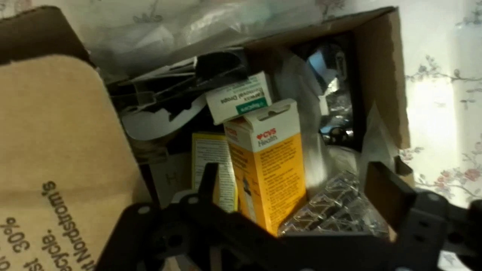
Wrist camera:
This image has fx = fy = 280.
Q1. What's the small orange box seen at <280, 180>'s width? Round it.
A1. Around 6 cm, I'd say.

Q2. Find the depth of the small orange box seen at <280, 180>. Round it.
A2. That's 22 cm.

